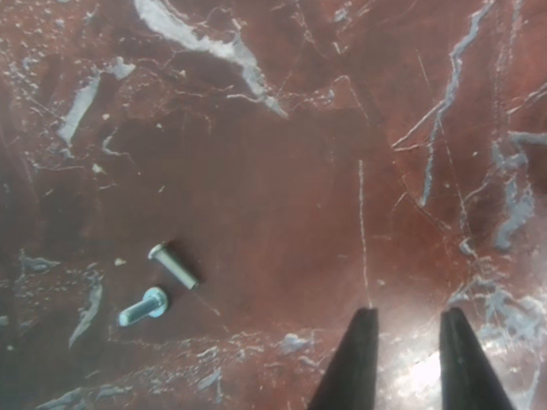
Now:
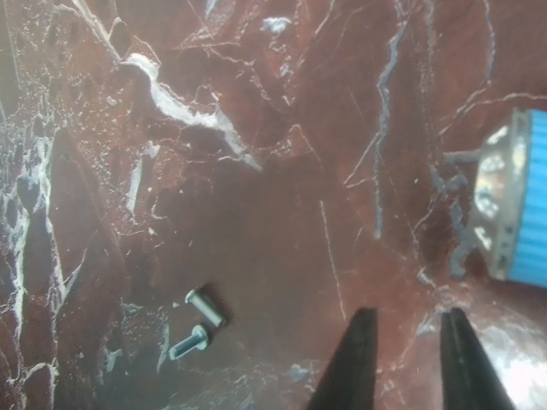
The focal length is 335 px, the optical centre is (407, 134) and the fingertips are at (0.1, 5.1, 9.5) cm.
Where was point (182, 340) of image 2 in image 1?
[133, 304]
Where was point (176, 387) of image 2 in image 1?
[99, 364]
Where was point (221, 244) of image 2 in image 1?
[210, 194]
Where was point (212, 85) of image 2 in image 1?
[234, 10]
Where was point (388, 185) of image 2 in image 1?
[443, 154]
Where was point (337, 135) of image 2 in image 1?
[395, 95]
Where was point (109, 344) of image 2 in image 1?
out of view
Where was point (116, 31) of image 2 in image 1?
out of view
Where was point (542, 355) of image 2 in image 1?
out of view
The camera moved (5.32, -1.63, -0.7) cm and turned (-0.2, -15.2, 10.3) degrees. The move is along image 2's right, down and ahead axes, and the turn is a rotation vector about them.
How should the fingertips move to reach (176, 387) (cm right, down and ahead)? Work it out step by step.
Match in image 1: (99, 364)
Lens distortion: small
Corrected for the turn = (99, 364) rotated by (0.2, 15.2, -10.3) degrees = (269, 362)
Shift in x = 269 - 176 = 93 px
Pixels from centre = 269 - 407 = -138 px
Depth = (focal length * move right - pixels from centre * move ahead) / shift = (335 * 5.32 - (-138) * (-0.7)) / 93 = (1782.2 - 96.6) / 93 = 1685.6 / 93 = 18.1 cm
Right of the camera ~ -12.5 cm
Down from the camera ~ 12.8 cm
Offset = (right, down, depth) - fingertips = (-12.5, 12.8, 18.1) - (0.1, 5.1, 9.5) = (-12.6, 7.7, 8.6) cm
Between the fingers? no
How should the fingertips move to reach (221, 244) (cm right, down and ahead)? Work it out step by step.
Match in image 1: (210, 194)
Lens distortion: small
Corrected for the turn = (210, 194) rotated by (0.2, 15.2, -10.3) degrees = (327, 210)
Shift in x = 327 - 221 = 106 px
Pixels from centre = 327 - 407 = -80 px
Depth = (focal length * move right - pixels from centre * move ahead) / shift = (335 * 5.32 - (-80) * (-0.7)) / 106 = (1782.2 - 56) / 106 = 1726.2 / 106 = 16.3 cm
Right of the camera ~ -9.1 cm
Down from the camera ~ 5.0 cm
Offset = (right, down, depth) - fingertips = (-9.1, 5.0, 16.3) - (0.1, 5.1, 9.5) = (-9.2, -0.1, 6.8) cm
Between the fingers? no
